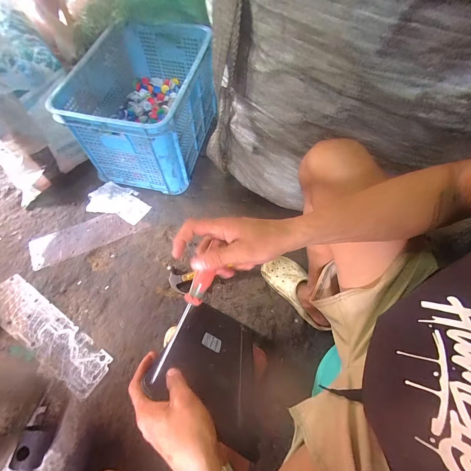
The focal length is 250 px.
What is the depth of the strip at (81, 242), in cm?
85.0
